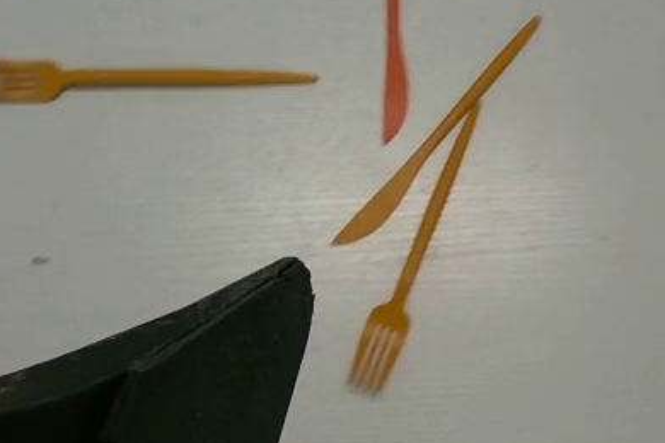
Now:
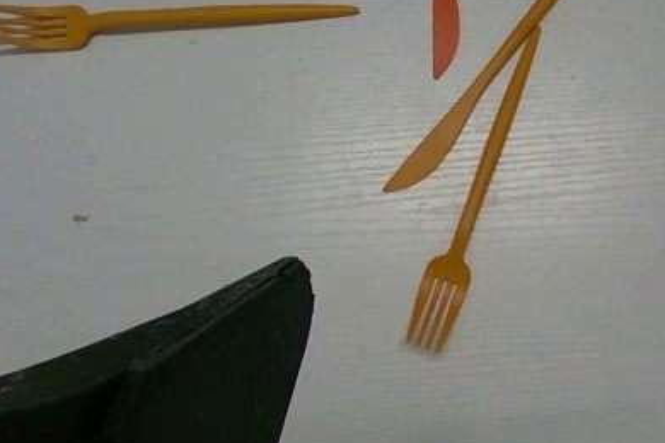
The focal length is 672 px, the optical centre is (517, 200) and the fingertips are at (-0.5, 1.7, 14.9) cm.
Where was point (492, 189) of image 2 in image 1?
[431, 245]
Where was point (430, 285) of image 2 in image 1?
[372, 331]
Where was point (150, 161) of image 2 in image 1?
[113, 208]
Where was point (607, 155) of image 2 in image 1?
[535, 218]
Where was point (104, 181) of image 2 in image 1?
[65, 226]
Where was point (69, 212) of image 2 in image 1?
[29, 254]
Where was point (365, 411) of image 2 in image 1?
out of view
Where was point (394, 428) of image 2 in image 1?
out of view
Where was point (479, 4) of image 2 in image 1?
[427, 79]
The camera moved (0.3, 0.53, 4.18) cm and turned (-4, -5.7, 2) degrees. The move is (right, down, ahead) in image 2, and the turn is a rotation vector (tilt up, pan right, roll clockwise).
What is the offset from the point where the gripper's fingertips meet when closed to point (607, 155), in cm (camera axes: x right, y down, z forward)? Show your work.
Match in image 1: (535, 218)
Lens distortion: small
With the camera's turn undone = (535, 218) rotated by (4, 5.7, -2) degrees = (602, 169)
Shift in y = 169 - 155 = 14 px
Pixels from centre = 169 - 200 = -31 px
Depth = (focal length * move down - pixels from centre * move ahead) / shift = (672 * 0.53 - (-31) * 4.18) / 14 = (356.16 - (-129.58)) / 14 = 485.74 / 14 = 34.7 cm
Right of the camera = (x - centre x) * depth / focal length = (607 - 517) * 34.7 / 672 = 4.6 cm
Down from the camera = (y - centre y) * depth / focal length = (155 - 200) * 34.7 / 672 = -2.3 cm
Offset = (right, down, depth) - fingertips = (4.6, -2.3, 34.7) - (-0.5, 1.7, 14.9) = (5.1, -4.0, 19.8) cm
Between the fingers? no
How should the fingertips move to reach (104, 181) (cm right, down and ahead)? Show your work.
Match in image 1: (65, 226)
Lens distortion: small
With the camera's turn undone = (65, 226) rotated by (4, 5.7, -2) degrees = (157, 193)
Shift in x = 157 - 104 = 53 px
Pixels from centre = 157 - 517 = -360 px
Depth = (focal length * move right - pixels from centre * move ahead) / shift = (672 * 0.3 - (-360) * 4.18) / 53 = (201.6 - (-1504.8)) / 53 = 1706.4 / 53 = 32.2 cm
Right of the camera: about -20.1 cm
Down from the camera: about -0.9 cm
Offset = (right, down, depth) - fingertips = (-20.1, -0.9, 32.2) - (-0.5, 1.7, 14.9) = (-19.6, -2.6, 17.3) cm
Between the fingers? no
